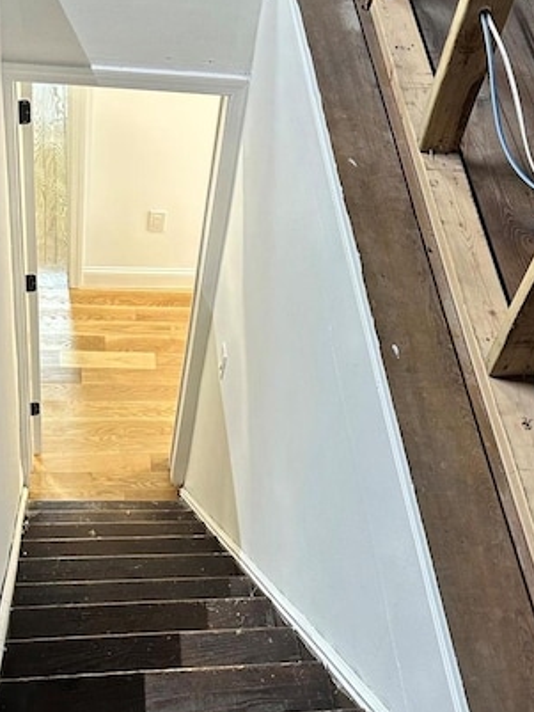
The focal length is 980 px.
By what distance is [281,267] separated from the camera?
2.77 meters

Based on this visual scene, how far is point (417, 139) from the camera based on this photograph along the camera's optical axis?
6.72 ft

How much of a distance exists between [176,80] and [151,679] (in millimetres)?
1878

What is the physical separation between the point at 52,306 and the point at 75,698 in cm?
418

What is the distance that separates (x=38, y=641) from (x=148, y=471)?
3.02 metres

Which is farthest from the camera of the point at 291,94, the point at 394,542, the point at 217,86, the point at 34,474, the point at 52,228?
the point at 52,228

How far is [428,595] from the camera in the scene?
4.78ft

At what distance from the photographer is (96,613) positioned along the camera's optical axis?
2.60 m

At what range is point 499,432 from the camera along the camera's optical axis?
160 cm

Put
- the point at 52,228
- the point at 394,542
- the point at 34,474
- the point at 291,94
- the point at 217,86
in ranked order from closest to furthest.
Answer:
the point at 394,542 → the point at 291,94 → the point at 217,86 → the point at 34,474 → the point at 52,228

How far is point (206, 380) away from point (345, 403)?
92.4 inches

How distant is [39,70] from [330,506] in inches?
63.2

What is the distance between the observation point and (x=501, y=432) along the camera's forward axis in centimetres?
159

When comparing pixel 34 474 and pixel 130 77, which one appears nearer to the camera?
pixel 130 77

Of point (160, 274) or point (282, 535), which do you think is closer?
point (282, 535)

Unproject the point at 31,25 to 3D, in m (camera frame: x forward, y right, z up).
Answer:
(2.87, -0.65, 0.90)

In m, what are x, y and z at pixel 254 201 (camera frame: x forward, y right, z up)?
(3.25, -0.04, 0.49)

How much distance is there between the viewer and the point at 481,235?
1.88 m

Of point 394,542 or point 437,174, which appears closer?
point 394,542

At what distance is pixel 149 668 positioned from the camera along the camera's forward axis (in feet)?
7.03

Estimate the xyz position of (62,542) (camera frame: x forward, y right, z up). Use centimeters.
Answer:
(363, -76, -70)

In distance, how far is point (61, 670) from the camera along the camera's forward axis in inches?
84.9

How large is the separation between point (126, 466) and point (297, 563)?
278 centimetres
